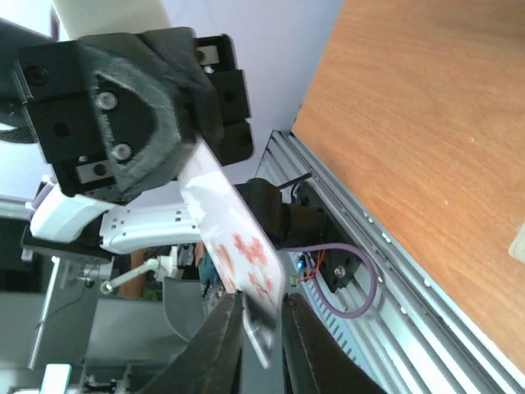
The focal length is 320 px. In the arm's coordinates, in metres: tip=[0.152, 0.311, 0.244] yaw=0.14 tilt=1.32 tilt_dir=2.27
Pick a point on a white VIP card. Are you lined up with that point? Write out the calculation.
White VIP card: at (244, 258)
Spot straight below the gripper: (262, 309)
Error right in the picture: about 0.005 m (measured parallel to the ground, though from here the point appears left of the landing spot)
Error up in the picture: about 0.012 m
Picture right, in the arm's axes = (cos(yaw), sin(yaw)) = (cos(0.14), sin(0.14)) = (0.990, 0.140)
Picture up, in the arm's axes = (-sin(yaw), cos(yaw)) = (-0.140, 0.990)
Move = error right * picture right + error up * picture up = 0.005 * (0.990, 0.140) + 0.012 * (-0.140, 0.990) = (0.003, 0.013) m
New position = tip + move = (0.152, 0.311) + (0.003, 0.013) = (0.155, 0.324) m
Length of the move = sqrt(0.003^2 + 0.013^2) = 0.013 m
Lined up (within 0.02 m)? 0.013 < 0.02, so yes
